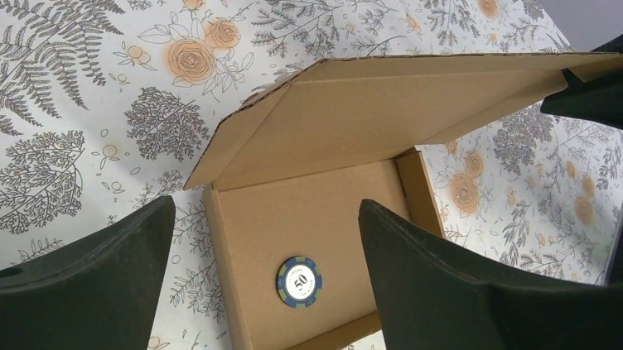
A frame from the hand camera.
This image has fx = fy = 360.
Direction in the image for moving the blue poker chip to the box @ [309, 151]? Answer up or down. -> Up
From the camera's perspective, does the hand sit right or left of the box @ [309, 151]? -> Left
what side of the blue poker chip is the gripper on, horizontally speaking, in this image? -> Left
